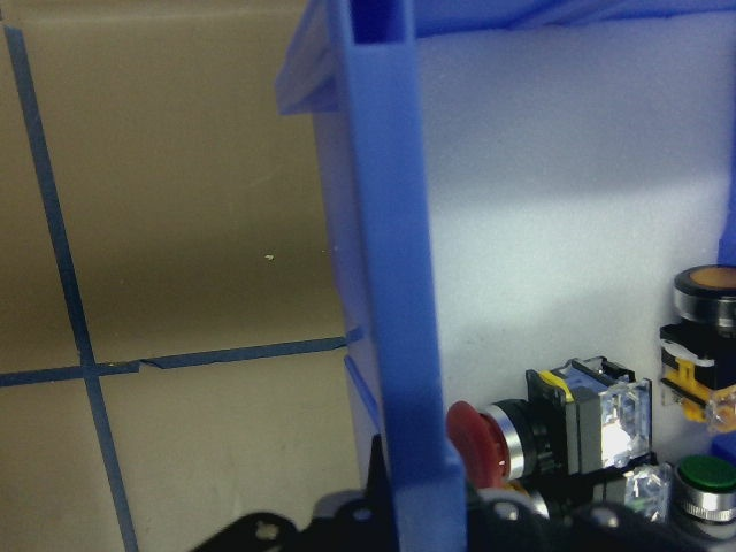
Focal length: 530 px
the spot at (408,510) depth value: 106 millimeters
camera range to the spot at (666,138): 225 millimeters
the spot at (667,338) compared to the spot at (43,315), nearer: the spot at (667,338)
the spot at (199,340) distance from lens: 391 millimeters
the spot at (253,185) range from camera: 368 millimeters
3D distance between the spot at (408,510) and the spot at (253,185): 297 millimeters
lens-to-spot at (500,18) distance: 194 millimeters
